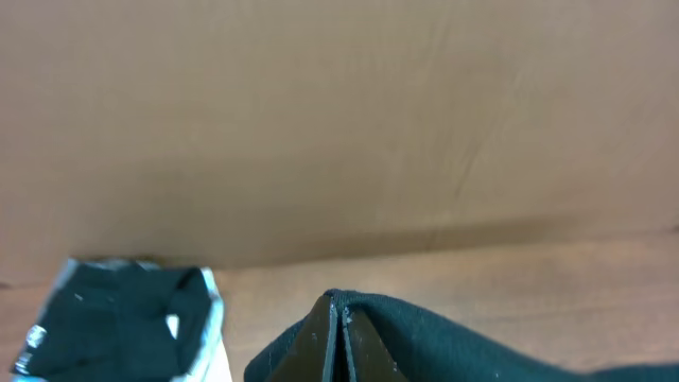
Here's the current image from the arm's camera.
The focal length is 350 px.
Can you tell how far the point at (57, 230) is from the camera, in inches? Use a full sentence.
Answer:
From the viewpoint of this photo, the point at (57, 230) is 20.7in away.
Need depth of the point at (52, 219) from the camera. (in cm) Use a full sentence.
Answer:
The range from the camera to the point at (52, 219) is 50.6cm.
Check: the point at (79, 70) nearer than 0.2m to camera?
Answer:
no
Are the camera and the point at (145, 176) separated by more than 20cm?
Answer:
yes
